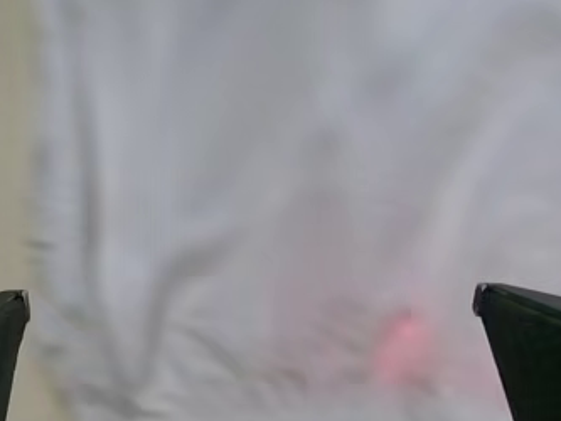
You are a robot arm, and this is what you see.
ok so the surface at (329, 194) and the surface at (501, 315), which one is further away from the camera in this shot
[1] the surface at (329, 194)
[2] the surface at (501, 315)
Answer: 1
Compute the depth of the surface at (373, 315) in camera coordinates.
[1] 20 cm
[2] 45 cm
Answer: 1
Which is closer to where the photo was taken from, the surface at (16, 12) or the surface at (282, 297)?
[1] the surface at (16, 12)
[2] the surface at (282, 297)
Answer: 2
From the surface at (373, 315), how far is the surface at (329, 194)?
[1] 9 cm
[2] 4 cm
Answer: 2
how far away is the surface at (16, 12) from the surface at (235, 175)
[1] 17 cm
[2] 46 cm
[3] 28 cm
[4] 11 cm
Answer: 4
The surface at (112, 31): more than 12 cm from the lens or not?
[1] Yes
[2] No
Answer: 1
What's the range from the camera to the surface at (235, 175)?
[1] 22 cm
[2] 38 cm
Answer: 1
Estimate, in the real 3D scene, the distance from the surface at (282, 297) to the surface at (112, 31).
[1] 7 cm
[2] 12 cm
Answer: 2
